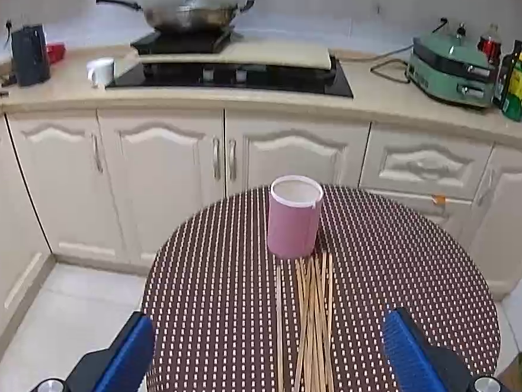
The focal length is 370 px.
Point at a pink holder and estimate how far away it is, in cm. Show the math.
Position in the image: (293, 223)
Edges: (292, 259), (296, 175)
Size in the image = sqrt((296 - 292)^2 + (259 - 175)^2) = 84 px
Real size: about 13.7 cm
Depth = focal length * real size / size in the image = 370 * 13.7 / 84 = 60.3 cm
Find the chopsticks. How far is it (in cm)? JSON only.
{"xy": [313, 333], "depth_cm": 47.3}
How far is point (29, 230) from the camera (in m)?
1.220
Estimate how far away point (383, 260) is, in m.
0.599
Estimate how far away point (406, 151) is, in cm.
99.0
